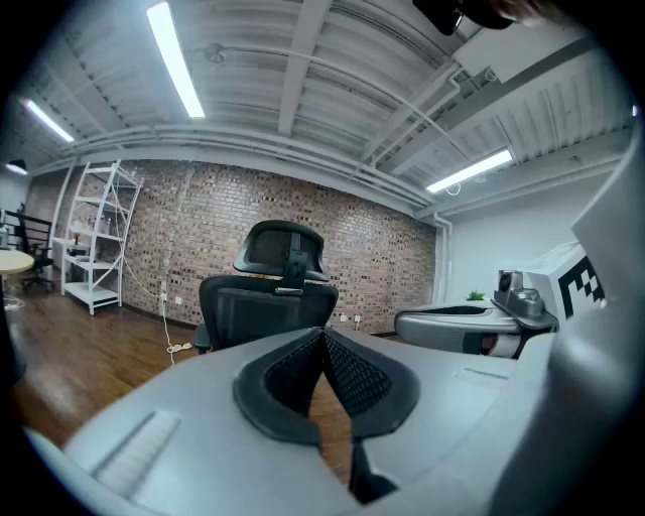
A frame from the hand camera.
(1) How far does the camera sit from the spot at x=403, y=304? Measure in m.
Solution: 2.75
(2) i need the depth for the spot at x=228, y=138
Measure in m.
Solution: 1.52
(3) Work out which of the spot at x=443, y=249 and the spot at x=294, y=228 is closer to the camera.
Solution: spot at x=294, y=228
